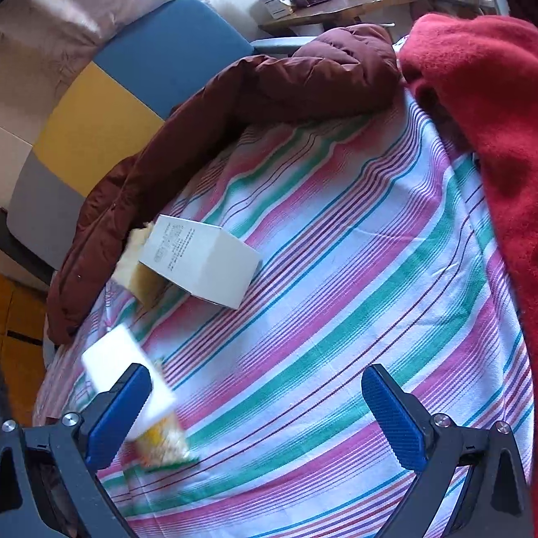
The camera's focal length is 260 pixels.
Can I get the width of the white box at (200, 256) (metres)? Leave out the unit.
0.049
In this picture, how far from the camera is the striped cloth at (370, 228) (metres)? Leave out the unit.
0.167
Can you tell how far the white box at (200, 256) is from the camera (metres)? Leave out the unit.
0.173
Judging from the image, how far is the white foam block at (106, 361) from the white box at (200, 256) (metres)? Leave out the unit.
0.112
